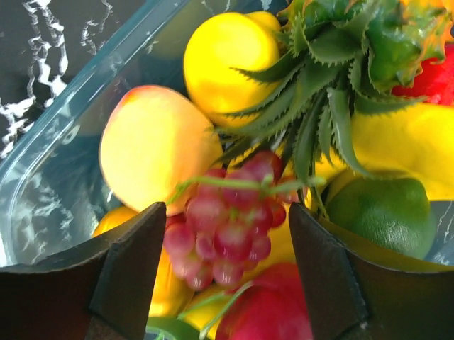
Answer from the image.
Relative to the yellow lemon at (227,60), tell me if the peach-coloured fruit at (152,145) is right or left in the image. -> left
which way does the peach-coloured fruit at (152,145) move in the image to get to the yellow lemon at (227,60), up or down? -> up
